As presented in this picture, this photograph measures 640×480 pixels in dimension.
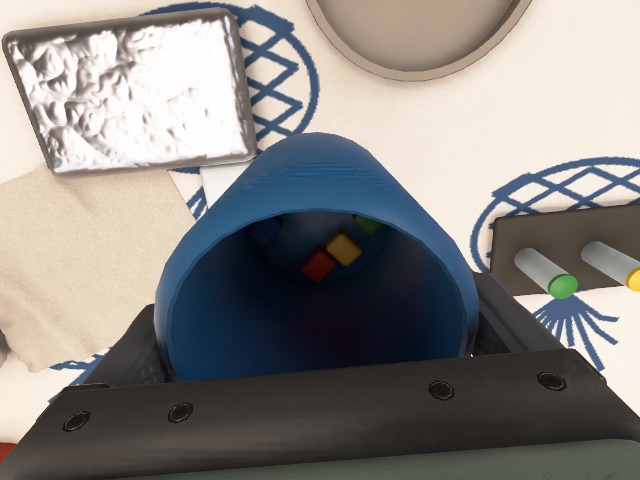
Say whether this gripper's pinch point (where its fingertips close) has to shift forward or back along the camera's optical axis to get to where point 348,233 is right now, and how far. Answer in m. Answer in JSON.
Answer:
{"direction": "forward", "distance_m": 0.062}

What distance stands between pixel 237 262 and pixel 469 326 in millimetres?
134

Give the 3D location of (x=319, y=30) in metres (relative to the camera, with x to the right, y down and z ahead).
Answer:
(0.000, -0.205, 0.339)

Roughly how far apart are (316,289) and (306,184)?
0.15 m

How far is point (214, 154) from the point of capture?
0.35 metres

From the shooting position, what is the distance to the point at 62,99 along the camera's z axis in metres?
0.33

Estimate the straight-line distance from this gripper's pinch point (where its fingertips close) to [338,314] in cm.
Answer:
5.1

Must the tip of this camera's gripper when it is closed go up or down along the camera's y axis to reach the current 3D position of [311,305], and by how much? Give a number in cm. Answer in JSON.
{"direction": "down", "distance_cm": 2.4}

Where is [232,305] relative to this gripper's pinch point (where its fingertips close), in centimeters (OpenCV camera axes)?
(-4.3, 1.6, 1.1)

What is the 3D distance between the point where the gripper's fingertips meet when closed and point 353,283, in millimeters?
71

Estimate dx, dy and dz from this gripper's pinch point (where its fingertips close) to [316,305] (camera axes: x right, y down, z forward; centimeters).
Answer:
(-0.1, 2.4, 5.4)

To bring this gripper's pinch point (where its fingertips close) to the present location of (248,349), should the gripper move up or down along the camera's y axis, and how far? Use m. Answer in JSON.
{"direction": "down", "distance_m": 0.034}

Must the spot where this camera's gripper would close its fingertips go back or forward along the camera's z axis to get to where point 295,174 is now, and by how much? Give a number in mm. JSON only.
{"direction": "back", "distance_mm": 63}

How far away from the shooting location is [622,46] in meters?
0.35

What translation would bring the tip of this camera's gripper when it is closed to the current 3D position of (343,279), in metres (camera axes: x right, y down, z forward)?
(0.017, 0.011, 0.077)

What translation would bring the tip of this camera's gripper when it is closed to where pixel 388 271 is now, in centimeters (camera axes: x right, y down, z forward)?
(4.1, 0.2, 4.3)

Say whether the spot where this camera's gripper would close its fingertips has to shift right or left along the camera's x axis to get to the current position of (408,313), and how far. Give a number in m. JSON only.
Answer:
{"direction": "right", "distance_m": 0.043}

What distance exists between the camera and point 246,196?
9.3 centimetres

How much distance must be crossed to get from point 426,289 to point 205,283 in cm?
9.7

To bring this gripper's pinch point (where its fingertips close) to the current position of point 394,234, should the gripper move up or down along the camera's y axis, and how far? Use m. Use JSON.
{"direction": "up", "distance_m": 0.020}
